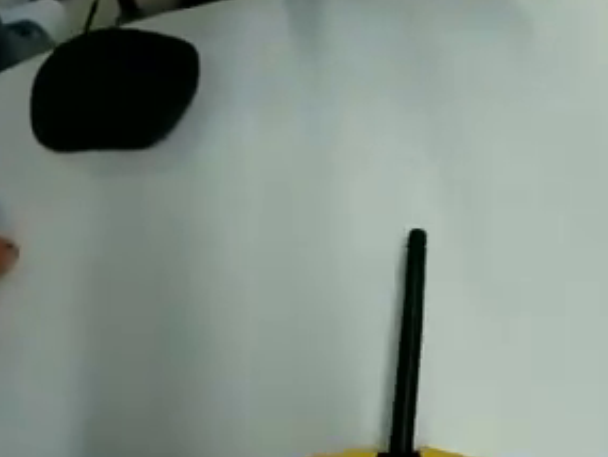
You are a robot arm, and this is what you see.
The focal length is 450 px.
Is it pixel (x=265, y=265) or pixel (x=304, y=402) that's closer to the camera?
Pixel (x=304, y=402)
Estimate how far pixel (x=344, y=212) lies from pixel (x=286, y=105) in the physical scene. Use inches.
2.4 inches
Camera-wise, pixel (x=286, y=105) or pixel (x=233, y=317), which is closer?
Pixel (x=233, y=317)
